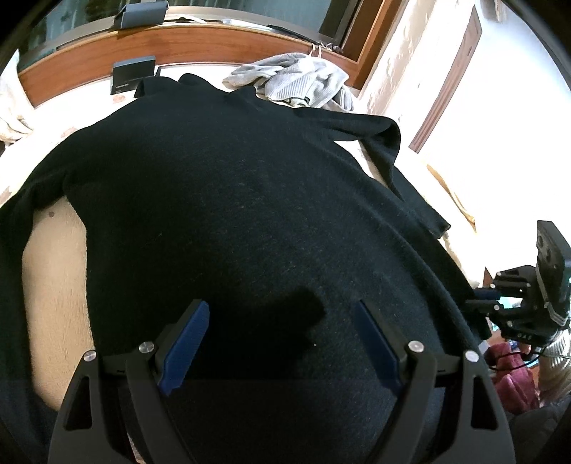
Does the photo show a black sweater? yep
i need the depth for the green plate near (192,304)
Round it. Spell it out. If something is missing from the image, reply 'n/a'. n/a
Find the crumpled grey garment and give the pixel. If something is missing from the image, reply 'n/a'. (296,79)
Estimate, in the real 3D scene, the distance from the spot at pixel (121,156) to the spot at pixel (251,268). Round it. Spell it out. seven inches
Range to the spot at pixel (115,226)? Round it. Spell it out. five inches
